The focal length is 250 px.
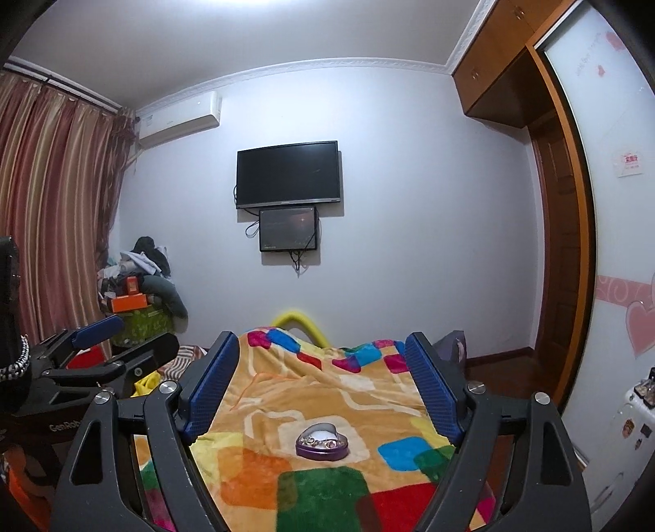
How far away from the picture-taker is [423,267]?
1.66 m

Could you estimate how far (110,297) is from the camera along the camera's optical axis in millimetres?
1359

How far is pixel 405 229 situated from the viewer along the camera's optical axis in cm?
164.6

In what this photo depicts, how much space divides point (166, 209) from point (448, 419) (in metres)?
2.24

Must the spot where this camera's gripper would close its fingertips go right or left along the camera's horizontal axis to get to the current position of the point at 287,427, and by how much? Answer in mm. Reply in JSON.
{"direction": "left", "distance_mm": 74}

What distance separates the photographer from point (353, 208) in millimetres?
1667

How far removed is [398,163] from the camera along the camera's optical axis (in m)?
1.61

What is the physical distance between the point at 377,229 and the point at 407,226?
21.5 centimetres

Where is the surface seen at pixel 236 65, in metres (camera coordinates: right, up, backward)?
(-0.699, 1.738, -1.535)

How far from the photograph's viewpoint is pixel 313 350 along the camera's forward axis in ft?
3.49

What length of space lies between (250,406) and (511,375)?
192.7 cm

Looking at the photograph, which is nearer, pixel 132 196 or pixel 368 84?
pixel 368 84

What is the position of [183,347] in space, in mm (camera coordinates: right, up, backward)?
(-744, -422, -1202)

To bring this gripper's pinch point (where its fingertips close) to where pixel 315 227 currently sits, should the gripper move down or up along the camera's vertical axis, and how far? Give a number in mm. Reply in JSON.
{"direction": "up", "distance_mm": 318}

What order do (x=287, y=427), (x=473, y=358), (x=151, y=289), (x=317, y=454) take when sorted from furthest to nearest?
(x=473, y=358) > (x=151, y=289) > (x=287, y=427) > (x=317, y=454)

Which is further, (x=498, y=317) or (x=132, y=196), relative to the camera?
(x=132, y=196)

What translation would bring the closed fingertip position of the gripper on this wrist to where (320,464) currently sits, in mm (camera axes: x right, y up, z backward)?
(2, -323, -240)

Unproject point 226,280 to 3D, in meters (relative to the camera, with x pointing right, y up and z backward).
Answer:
(-0.683, -0.075, -1.792)

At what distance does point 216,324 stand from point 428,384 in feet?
6.43

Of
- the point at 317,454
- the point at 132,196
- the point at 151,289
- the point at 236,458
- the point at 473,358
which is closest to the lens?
the point at 236,458

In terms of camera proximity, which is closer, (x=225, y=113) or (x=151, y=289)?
(x=151, y=289)

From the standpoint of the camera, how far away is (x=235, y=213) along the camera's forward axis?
1.75m

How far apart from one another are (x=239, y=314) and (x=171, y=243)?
0.82m

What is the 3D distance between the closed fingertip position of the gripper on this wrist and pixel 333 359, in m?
0.97

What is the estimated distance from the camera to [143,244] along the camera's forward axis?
1739mm

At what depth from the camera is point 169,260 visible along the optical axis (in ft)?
5.99

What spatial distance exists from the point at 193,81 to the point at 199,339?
2.31 metres
